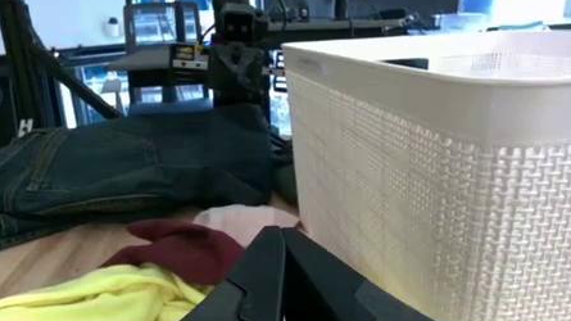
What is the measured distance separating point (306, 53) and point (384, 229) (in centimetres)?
15.9

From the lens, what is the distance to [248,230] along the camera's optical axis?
1.365ft

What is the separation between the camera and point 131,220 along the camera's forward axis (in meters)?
0.532

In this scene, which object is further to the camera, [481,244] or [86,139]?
[86,139]

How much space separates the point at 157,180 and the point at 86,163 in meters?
0.124

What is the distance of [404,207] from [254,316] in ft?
0.617

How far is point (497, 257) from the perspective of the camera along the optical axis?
0.604 ft

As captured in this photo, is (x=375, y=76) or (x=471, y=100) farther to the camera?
(x=375, y=76)

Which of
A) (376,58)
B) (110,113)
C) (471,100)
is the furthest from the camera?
(110,113)

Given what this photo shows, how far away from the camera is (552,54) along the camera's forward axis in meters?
0.492

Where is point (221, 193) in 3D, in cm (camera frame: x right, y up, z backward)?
(-8.6, -4.4, -54.7)

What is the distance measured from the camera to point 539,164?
16.7cm

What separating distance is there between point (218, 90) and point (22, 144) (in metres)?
0.318

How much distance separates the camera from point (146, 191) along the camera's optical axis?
517 mm

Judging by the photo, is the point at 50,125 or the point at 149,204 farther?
the point at 50,125

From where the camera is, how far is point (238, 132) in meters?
0.640

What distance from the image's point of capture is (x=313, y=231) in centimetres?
44.1

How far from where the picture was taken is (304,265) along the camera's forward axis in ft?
0.268

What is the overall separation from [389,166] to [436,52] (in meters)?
0.341

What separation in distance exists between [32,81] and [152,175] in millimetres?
339

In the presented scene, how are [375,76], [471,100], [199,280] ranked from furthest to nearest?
[199,280] > [375,76] > [471,100]

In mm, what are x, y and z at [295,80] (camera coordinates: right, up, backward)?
(8, 75, -399)

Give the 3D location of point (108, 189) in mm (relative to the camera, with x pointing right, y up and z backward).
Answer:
(-226, -37, -511)
